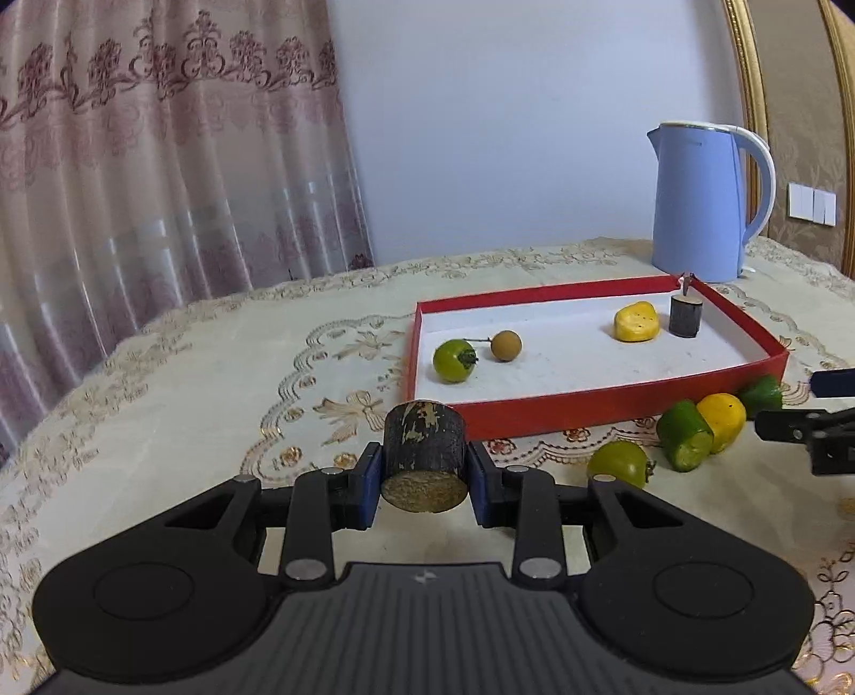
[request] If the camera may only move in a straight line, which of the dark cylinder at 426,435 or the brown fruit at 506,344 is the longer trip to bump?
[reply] The brown fruit.
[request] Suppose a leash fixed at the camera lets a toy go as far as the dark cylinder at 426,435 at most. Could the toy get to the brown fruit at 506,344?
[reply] No.
